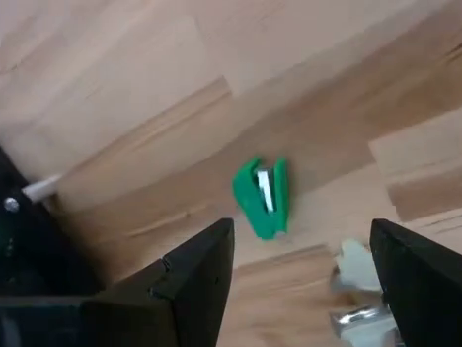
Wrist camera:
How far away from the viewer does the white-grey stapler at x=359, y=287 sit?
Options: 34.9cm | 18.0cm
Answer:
18.0cm
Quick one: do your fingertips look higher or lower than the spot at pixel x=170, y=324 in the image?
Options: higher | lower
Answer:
higher
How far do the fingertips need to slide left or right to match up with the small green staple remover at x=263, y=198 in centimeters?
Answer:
1.4cm to the left
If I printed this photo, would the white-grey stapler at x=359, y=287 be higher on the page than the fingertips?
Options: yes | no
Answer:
no
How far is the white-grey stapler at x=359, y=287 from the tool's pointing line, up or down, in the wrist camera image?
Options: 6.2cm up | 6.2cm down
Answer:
6.2cm down
